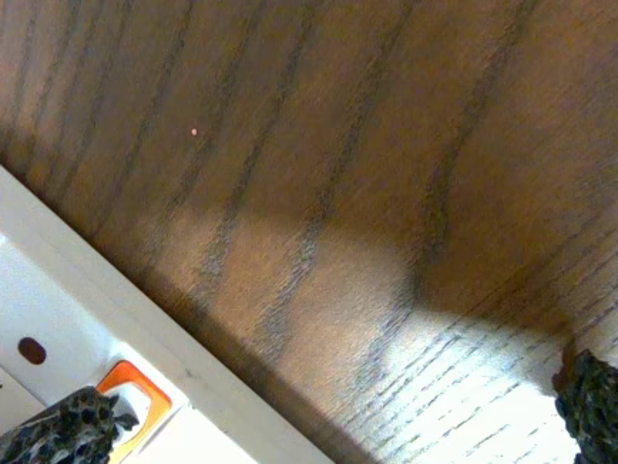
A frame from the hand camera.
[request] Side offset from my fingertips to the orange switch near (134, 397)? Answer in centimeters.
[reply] About 4 centimeters left.
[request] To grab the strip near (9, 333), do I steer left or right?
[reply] It's left for the strip near (9, 333).
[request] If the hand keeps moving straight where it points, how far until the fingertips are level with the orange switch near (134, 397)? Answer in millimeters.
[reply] 6 millimeters more.
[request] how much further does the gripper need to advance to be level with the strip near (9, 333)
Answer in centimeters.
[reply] That'd be 1 centimeter.
